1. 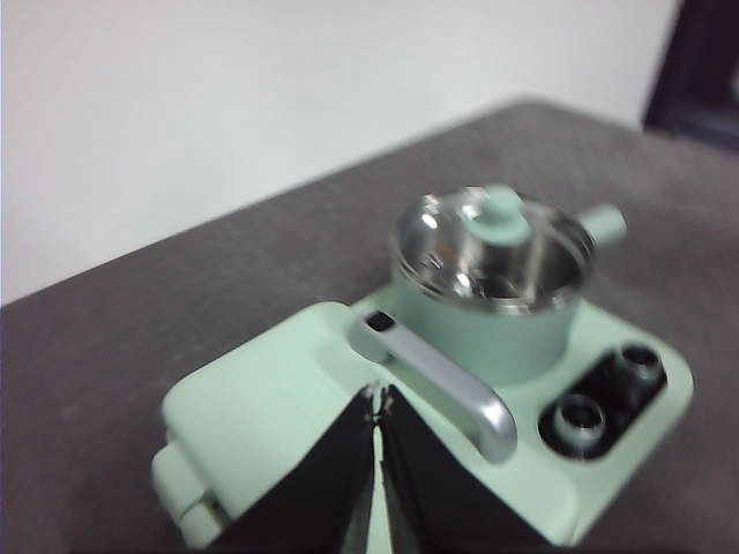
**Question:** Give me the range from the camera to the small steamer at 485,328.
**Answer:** 37.3cm

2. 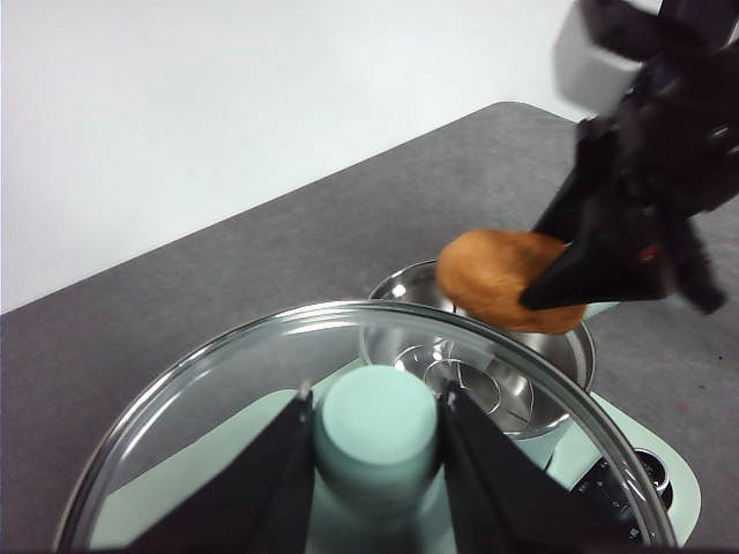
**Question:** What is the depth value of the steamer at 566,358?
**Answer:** 36.4cm

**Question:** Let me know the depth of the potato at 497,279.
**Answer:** 30.3cm

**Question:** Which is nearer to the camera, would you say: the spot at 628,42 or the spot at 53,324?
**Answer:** The spot at 628,42

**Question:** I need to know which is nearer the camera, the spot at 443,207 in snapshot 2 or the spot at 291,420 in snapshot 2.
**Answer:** The spot at 291,420 in snapshot 2

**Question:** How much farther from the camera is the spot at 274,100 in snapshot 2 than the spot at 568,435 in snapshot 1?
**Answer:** 28.1cm

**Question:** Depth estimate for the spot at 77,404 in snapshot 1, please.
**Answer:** 48.4cm

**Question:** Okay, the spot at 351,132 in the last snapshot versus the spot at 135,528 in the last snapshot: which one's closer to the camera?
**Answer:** The spot at 135,528 in the last snapshot

